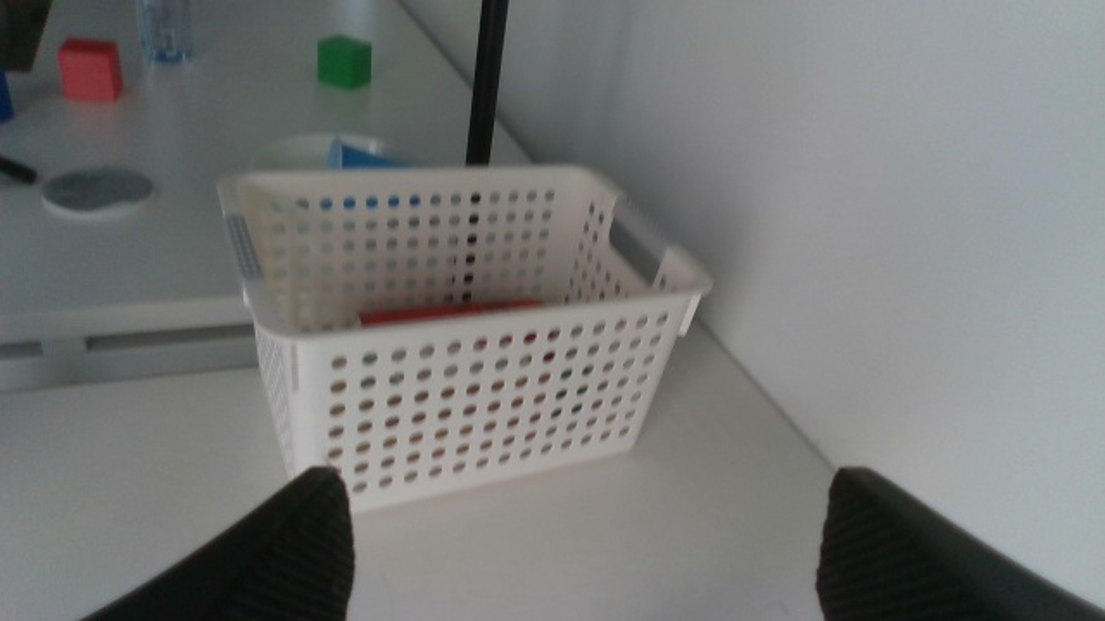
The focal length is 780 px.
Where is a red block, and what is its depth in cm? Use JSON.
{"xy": [90, 68], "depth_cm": 84.2}
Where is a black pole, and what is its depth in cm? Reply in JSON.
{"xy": [489, 78], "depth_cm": 56.9}
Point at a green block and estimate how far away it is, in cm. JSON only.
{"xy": [344, 61], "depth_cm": 100.1}
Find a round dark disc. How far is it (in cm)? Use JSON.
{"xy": [95, 187], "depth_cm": 71.2}
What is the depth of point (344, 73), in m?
1.011
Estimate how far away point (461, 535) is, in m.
0.485
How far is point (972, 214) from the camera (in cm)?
47.0
